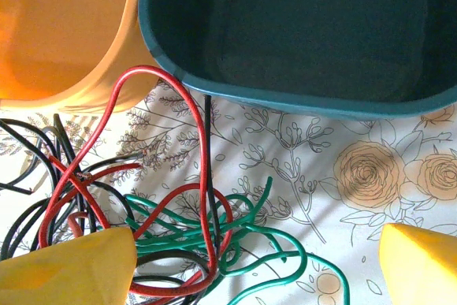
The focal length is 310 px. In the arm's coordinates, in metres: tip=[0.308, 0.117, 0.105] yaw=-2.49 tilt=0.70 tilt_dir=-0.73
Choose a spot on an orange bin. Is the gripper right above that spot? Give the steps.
Orange bin: at (70, 34)
Going straight down, the gripper lands at: (280, 222)
Error right in the image ~ -0.151 m
Error up in the image ~ 0.135 m
Image right, in the arm's axes = (cos(yaw), sin(yaw)) = (cos(-2.49), sin(-2.49)) = (-0.795, -0.606)
Image up, in the arm's axes = (-sin(yaw), cos(yaw)) = (0.606, -0.795)
Move = error right * image right + error up * image up = -0.151 * (-0.795, -0.606) + 0.135 * (0.606, -0.795) = (0.202, -0.016) m
Target = tip + move = (0.308, 0.117) + (0.202, -0.016) = (0.510, 0.101) m
Length of the move = sqrt(0.202**2 + (-0.016)**2) = 0.203 m
Lined up (within 0.02 m)? 0.203 >= 0.02, so no
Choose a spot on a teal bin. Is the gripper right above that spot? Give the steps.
Teal bin: at (341, 26)
Going straight down, the gripper lands at: (280, 222)
Error right in the image ~ 0.045 m
Error up in the image ~ 0.119 m
Image right, in the arm's axes = (cos(yaw), sin(yaw)) = (cos(-2.49), sin(-2.49)) = (-0.795, -0.606)
Image up, in the arm's axes = (-sin(yaw), cos(yaw)) = (0.606, -0.795)
Move = error right * image right + error up * image up = 0.045 * (-0.795, -0.606) + 0.119 * (0.606, -0.795) = (0.036, -0.122) m
Target = tip + move = (0.308, 0.117) + (0.036, -0.122) = (0.344, -0.005) m
Length of the move = sqrt(0.036**2 + (-0.122)**2) = 0.127 m
Lined up (within 0.02 m)? 0.127 >= 0.02, so no
